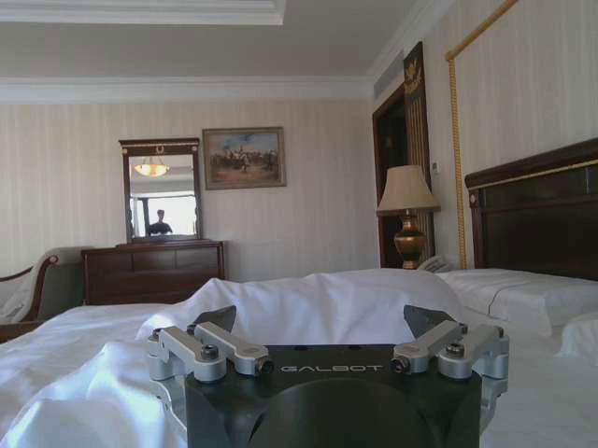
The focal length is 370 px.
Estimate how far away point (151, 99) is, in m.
3.540
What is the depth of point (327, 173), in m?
3.756
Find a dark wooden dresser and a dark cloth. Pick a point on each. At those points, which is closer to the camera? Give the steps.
Dark wooden dresser: pixel (140, 273), depth ≈ 305.1 cm
Dark cloth: pixel (159, 228), depth ≈ 350.0 cm
Comparison: 305.1 < 350.0
Closer to the camera: dark wooden dresser
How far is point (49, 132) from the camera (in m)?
3.413
